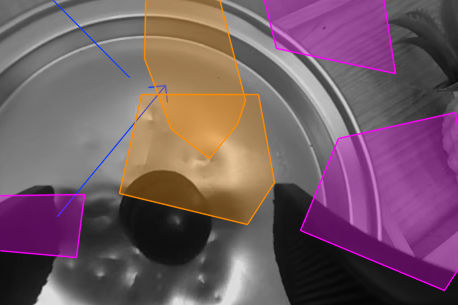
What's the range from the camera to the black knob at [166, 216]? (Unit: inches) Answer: 4.2
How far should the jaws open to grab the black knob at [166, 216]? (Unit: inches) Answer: 1.2
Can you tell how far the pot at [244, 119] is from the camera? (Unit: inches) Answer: 6.0
